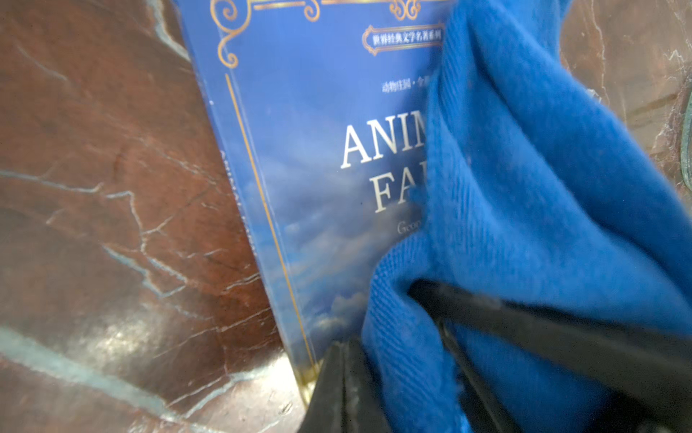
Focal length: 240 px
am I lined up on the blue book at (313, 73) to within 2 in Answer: Nope
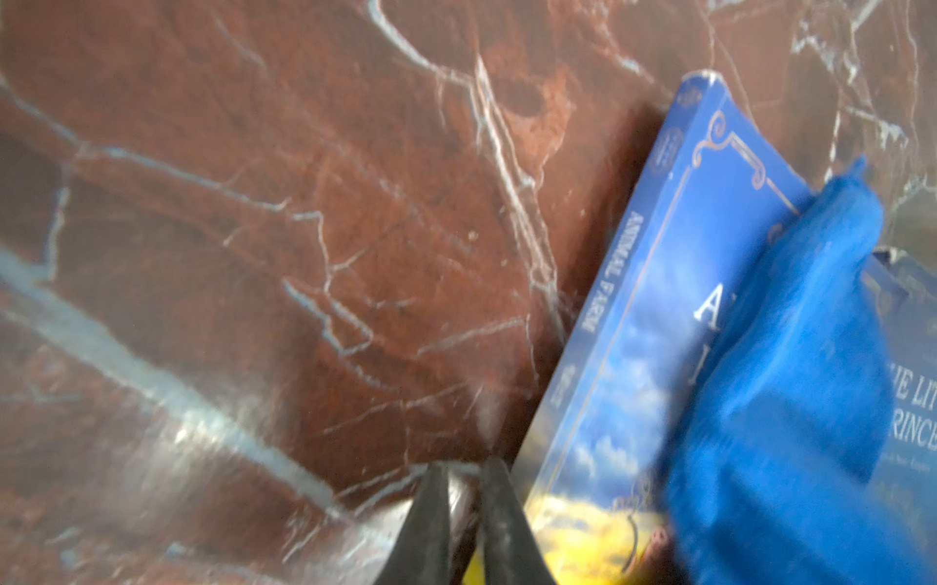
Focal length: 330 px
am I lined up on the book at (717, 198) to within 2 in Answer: Nope
